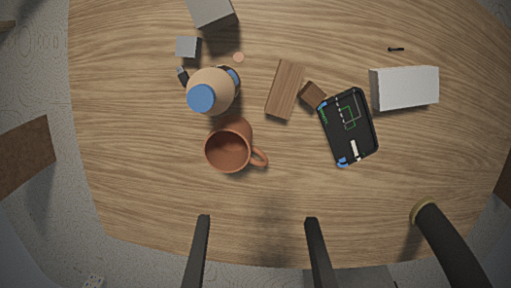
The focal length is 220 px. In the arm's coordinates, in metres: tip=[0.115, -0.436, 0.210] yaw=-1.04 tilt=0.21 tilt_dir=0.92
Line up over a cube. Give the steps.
Cube: pixel (188, 47)
Spot straight below the gripper: (261, 99)
Offset right in the image ≈ -0.116 m
Offset up in the image ≈ 0.085 m
Image right, in the arm's axes = (cos(yaw), sin(yaw)) = (cos(-1.04), sin(-1.04)) = (0.506, -0.862)
Image up, in the arm's axes = (-sin(yaw), cos(yaw)) = (0.862, 0.506)
Move = offset right × image right + offset up × image up = -0.116 × (0.506, -0.862) + 0.085 × (0.862, 0.506) = (0.015, 0.143) m
New position = tip + move = (0.115, -0.436) + (0.015, 0.143) = (0.130, -0.293) m
Distance to move = √(0.015² + 0.143²) = 0.144 m
Lined up before moving (within 0.02 m)? 0.144 ≥ 0.02, so no
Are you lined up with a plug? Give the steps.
Plug: pixel (183, 76)
Spot straight below the gripper: (261, 99)
Offset right in the image ≈ -0.134 m
Offset up in the image ≈ 0.037 m
Image right, in the arm's axes = (cos(yaw), sin(yaw)) = (cos(-1.04), sin(-1.04)) = (0.506, -0.862)
Image up, in the arm's axes = (-sin(yaw), cos(yaw)) = (0.862, 0.506)
Move = offset right × image right + offset up × image up = -0.134 × (0.506, -0.862) + 0.037 × (0.862, 0.506) = (-0.036, 0.134) m
New position = tip + move = (0.115, -0.436) + (-0.036, 0.134) = (0.079, -0.302) m
Distance to move = √((-0.036)² + 0.134²) = 0.139 m
Lined up (within 0.02 m)? 0.139 ≥ 0.02, so no
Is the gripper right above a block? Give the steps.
Block: pixel (284, 89)
Spot straight below the gripper: (261, 99)
Offset right in the image ≈ 0.035 m
Offset up in the image ≈ 0.025 m
Image right, in the arm's axes = (cos(yaw), sin(yaw)) = (cos(-1.04), sin(-1.04)) = (0.506, -0.862)
Image up, in the arm's axes = (-sin(yaw), cos(yaw)) = (0.862, 0.506)
Move = offset right × image right + offset up × image up = 0.035 × (0.506, -0.862) + 0.025 × (0.862, 0.506) = (0.039, -0.018) m
New position = tip + move = (0.115, -0.436) + (0.039, -0.018) = (0.154, -0.454) m
Distance to move = √(0.039² + (-0.018)²) = 0.043 m
Lined up (within 0.02 m)? 0.043 ≥ 0.02, so no
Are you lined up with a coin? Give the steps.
Coin: pixel (238, 56)
Spot straight below the gripper: (261, 99)
Offset right in the image ≈ -0.040 m
Offset up in the image ≈ 0.070 m
Image right, in the arm's axes = (cos(yaw), sin(yaw)) = (cos(-1.04), sin(-1.04)) = (0.506, -0.862)
Image up, in the arm's axes = (-sin(yaw), cos(yaw)) = (0.862, 0.506)
Move = offset right × image right + offset up × image up = -0.040 × (0.506, -0.862) + 0.070 × (0.862, 0.506) = (0.040, 0.070) m
New position = tip + move = (0.115, -0.436) + (0.040, 0.070) = (0.155, -0.366) m
Distance to move = √(0.040² + 0.070²) = 0.081 m
Lined up (within 0.02 m)? 0.081 ≥ 0.02, so no
